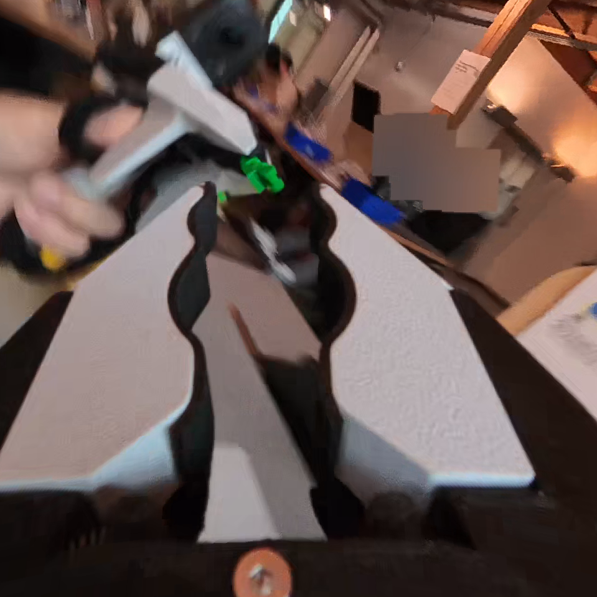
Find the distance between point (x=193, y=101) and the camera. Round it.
0.18 meters.

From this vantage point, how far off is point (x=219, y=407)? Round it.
0.55 meters.

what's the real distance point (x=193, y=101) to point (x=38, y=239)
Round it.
0.11 meters.

